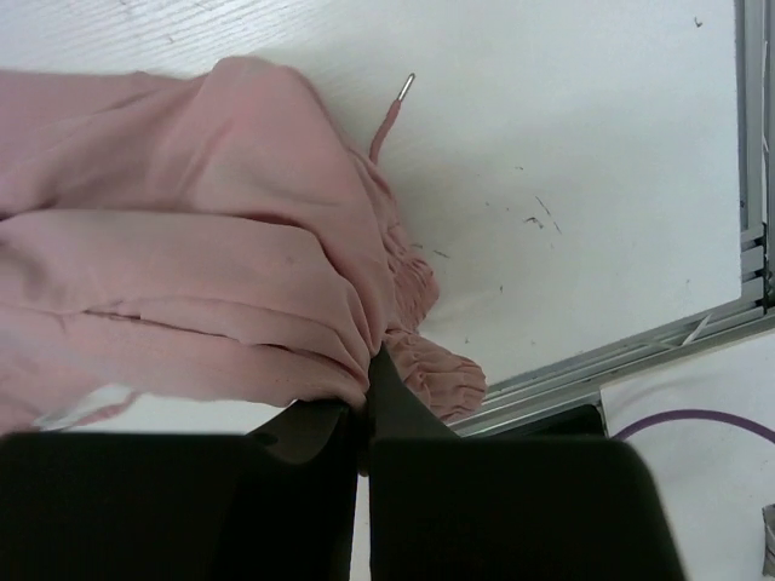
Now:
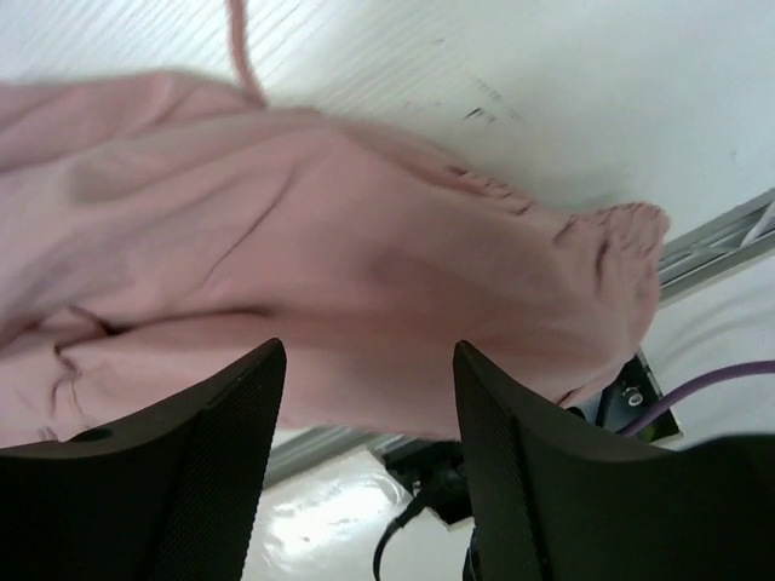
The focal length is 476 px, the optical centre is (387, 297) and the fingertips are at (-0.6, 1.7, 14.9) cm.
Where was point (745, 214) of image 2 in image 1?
[686, 323]
